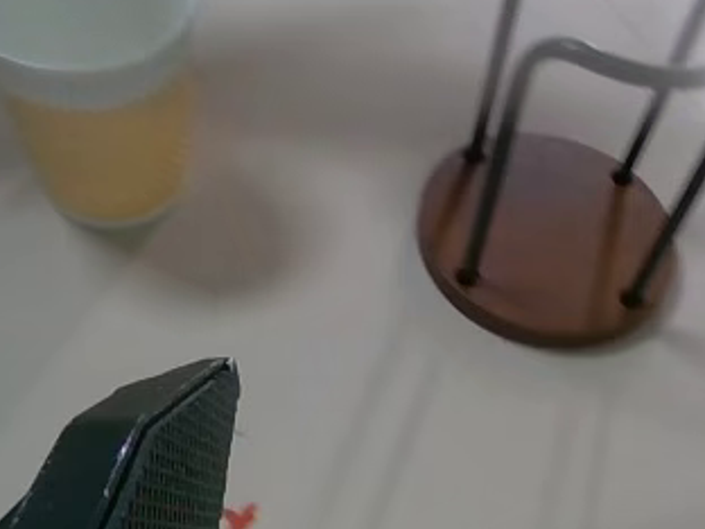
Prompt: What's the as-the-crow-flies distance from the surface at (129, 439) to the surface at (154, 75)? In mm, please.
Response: 225 mm

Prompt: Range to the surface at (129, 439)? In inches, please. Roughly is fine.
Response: 3 in

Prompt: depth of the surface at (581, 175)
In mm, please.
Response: 376 mm

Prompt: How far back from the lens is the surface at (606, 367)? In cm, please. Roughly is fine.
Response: 33 cm

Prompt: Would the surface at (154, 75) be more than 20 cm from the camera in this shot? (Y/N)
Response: Y

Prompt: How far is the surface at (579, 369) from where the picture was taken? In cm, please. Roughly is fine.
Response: 32 cm

